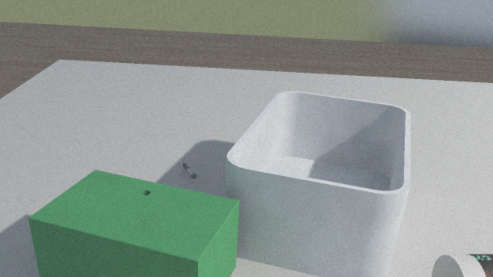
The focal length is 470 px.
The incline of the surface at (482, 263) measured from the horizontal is 5 deg.
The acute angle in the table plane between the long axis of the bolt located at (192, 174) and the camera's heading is 28 deg.
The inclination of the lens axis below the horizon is 23 deg.
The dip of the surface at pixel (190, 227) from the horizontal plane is 0 deg.
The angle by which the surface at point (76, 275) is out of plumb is 0 deg.
